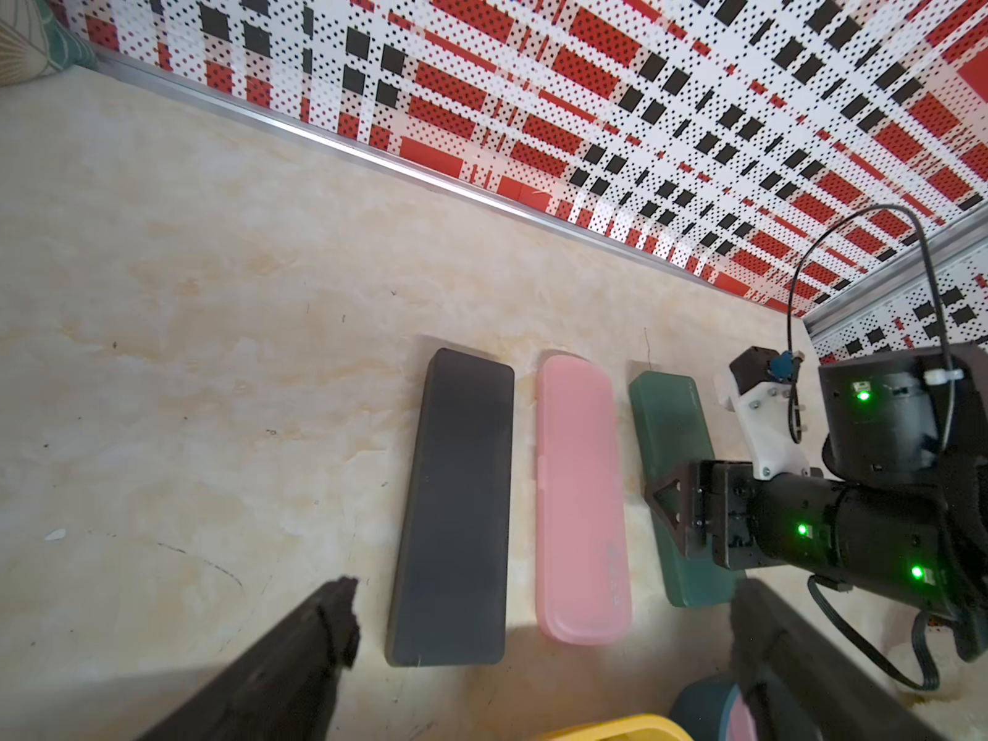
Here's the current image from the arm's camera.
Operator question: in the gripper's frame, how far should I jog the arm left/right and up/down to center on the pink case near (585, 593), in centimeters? Right: 3 cm, then down: 19 cm
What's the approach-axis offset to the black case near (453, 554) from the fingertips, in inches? 5 in
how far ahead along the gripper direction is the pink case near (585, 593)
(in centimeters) 14 cm
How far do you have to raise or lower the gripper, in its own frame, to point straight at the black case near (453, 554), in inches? Down: 5 in
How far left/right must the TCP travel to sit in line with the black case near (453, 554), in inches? Left: 2 in
